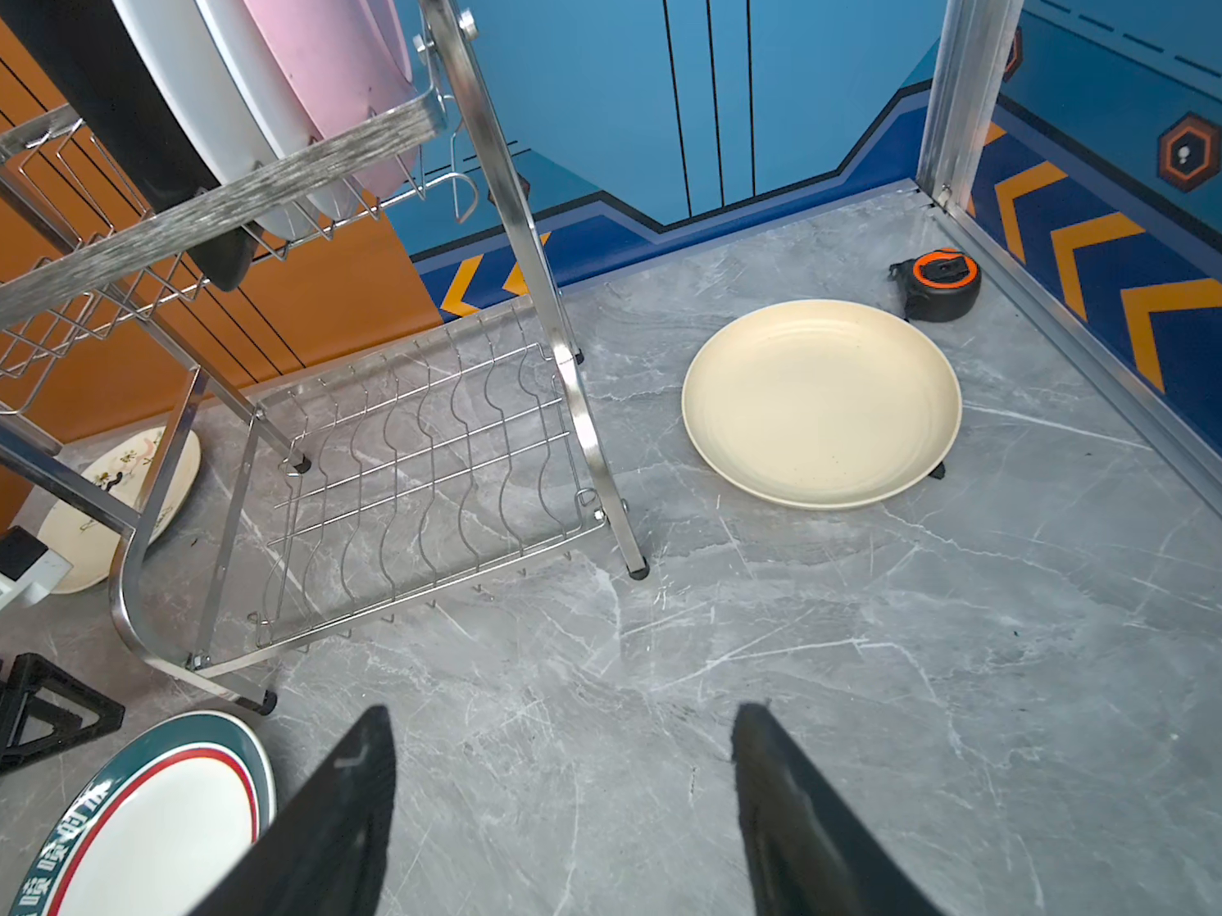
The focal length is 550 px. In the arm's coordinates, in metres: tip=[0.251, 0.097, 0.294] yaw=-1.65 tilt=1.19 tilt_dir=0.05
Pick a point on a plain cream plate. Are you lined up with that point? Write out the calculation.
Plain cream plate: at (821, 401)
Spot straight below the gripper: (717, 859)
Offset right in the picture ~ 0.135 m
Offset up in the picture ~ 0.279 m
Picture right, in the arm's axes = (cos(yaw), sin(yaw)) = (cos(-1.65), sin(-1.65)) = (-0.079, -0.997)
Picture up, in the arm's axes = (-sin(yaw), cos(yaw)) = (0.997, -0.079)
Move = offset right * picture right + offset up * picture up = 0.135 * (-0.079, -0.997) + 0.279 * (0.997, -0.079) = (0.267, -0.157) m
Target = tip + move = (0.251, 0.097) + (0.267, -0.157) = (0.518, -0.060) m
Length of the move = sqrt(0.267**2 + (-0.157)**2) = 0.310 m
Lined up (within 0.02 m)? 0.310 >= 0.02, so no
